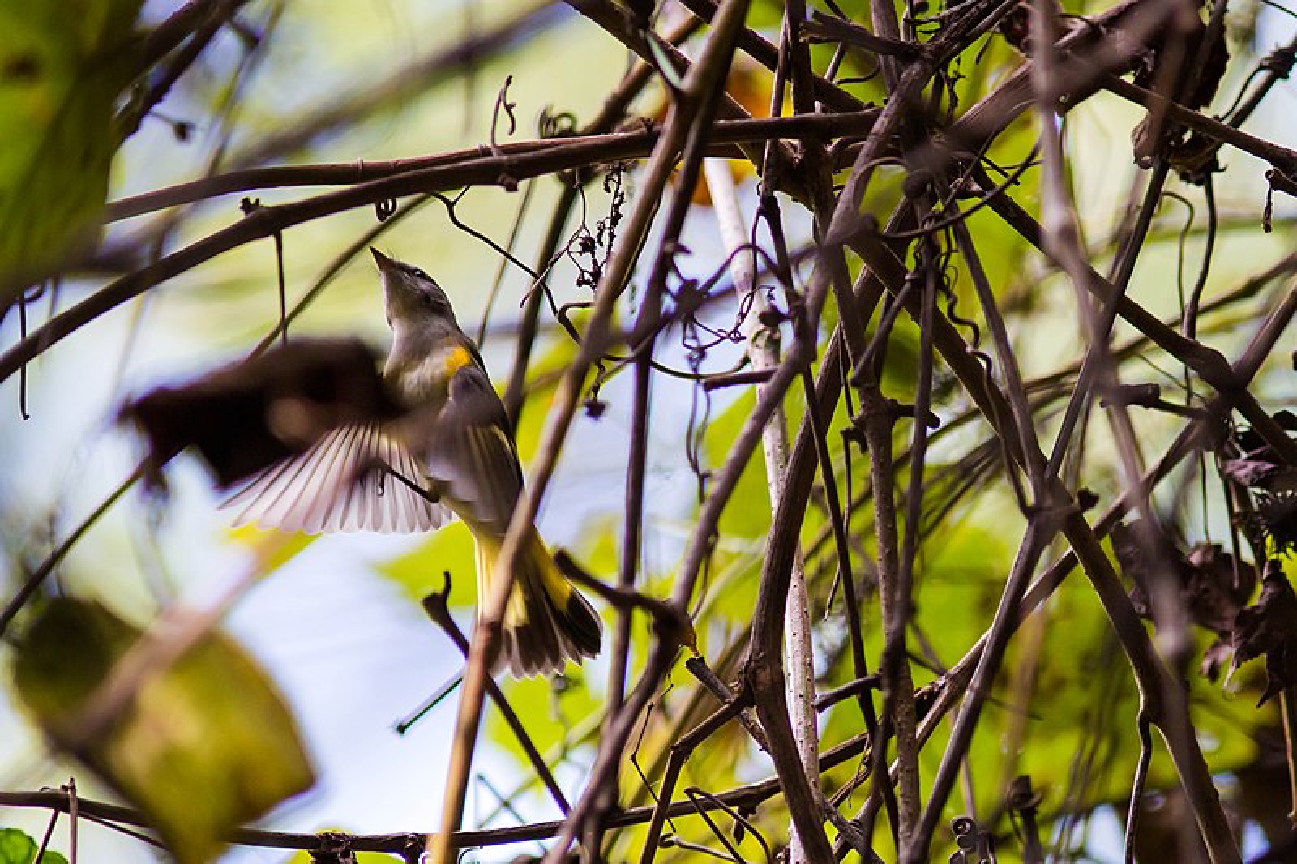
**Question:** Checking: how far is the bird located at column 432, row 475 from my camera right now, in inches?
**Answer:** 20.3 in, roughly.

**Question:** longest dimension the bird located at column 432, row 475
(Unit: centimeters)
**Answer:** around 12.0 cm

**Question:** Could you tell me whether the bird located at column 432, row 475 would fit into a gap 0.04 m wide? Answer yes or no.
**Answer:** No

